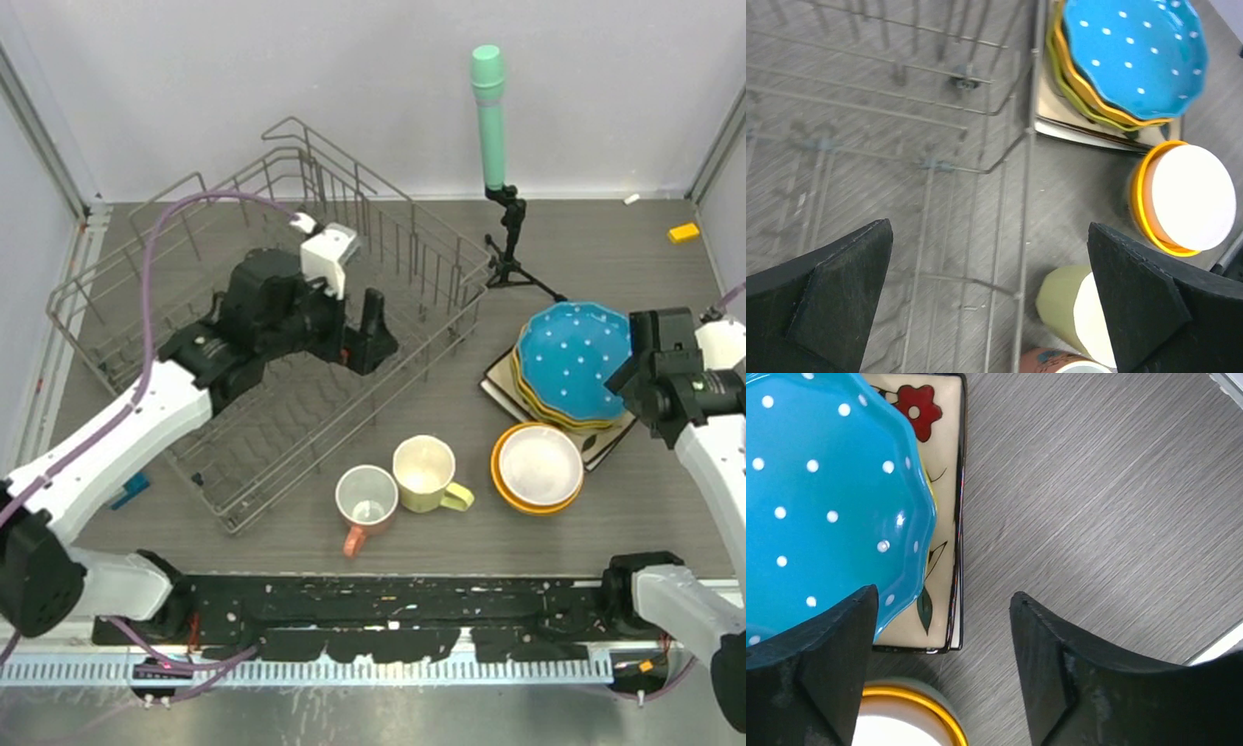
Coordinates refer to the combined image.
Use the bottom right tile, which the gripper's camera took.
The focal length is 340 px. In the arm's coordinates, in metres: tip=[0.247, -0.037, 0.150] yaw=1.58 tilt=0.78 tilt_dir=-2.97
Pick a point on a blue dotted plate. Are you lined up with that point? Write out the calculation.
Blue dotted plate: pixel (765, 505)
Spot straight below the gripper: (971, 561)
Offset right in the image: about -0.127 m
Offset up in the image: about 0.044 m
Image right, in the arm's axes = (cos(yaw), sin(yaw)) = (cos(1.58), sin(1.58)) = (-0.009, 1.000)
Image up, in the arm's axes = (-sin(yaw), cos(yaw)) = (-1.000, -0.009)
Move = offset right * image right + offset up * image up = -0.127 * (-0.009, 1.000) + 0.044 * (-1.000, -0.009) = (-0.043, -0.127) m
Goal = tip + move = (0.247, -0.037) + (-0.043, -0.127) = (0.204, -0.164) m
Length of the move = sqrt((-0.043)^2 + (-0.127)^2) = 0.134 m
Lined up (within 0.02 m)? 0.134 >= 0.02, so no
